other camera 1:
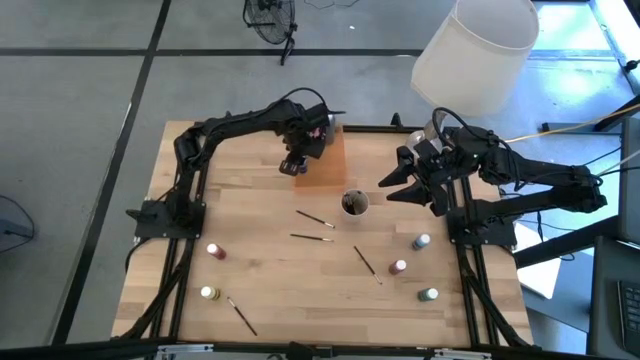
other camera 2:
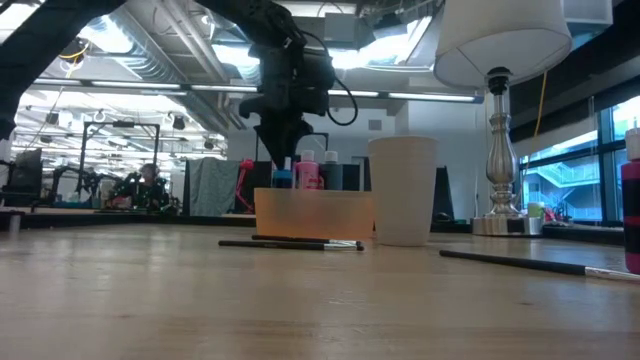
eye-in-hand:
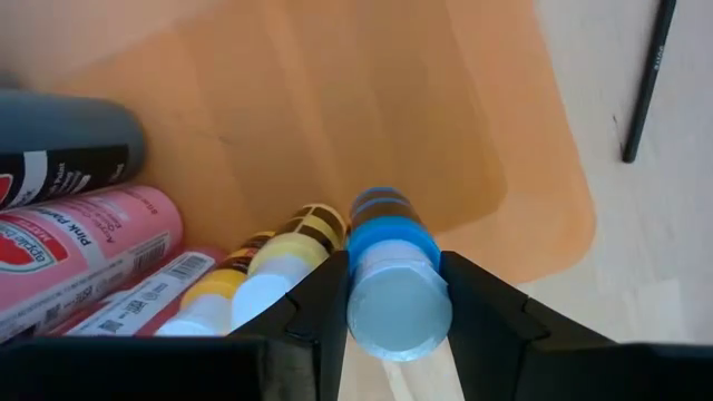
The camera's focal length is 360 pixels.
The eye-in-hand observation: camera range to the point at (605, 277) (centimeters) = 21.6
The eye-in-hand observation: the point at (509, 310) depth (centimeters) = 6.9
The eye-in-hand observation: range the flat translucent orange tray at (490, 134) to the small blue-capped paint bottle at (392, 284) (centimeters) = 14.3
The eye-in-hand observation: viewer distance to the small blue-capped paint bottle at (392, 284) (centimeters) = 9.0
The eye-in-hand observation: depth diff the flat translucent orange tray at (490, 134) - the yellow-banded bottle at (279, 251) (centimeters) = 6.3
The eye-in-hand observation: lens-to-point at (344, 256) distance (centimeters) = 10.0
